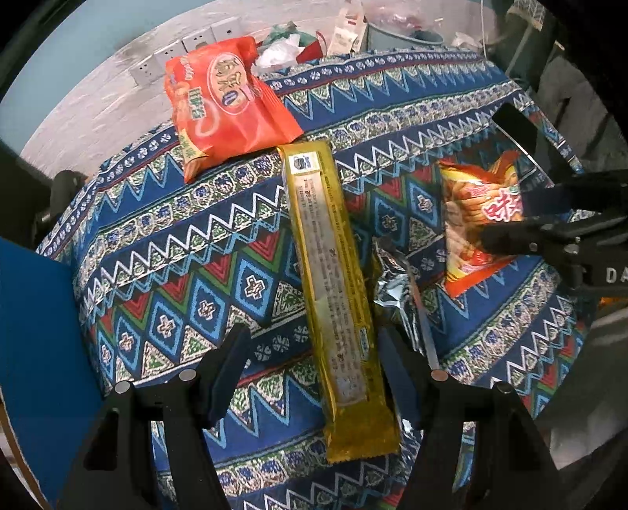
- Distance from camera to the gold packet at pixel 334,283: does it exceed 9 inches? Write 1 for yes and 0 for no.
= 0
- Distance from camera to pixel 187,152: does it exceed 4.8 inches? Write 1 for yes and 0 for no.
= 1
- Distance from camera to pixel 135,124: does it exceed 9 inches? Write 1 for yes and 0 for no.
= 1
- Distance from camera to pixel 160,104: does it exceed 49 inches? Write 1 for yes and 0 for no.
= 0
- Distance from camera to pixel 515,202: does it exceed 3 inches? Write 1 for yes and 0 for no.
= 1
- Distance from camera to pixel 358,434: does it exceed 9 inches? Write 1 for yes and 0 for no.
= 0
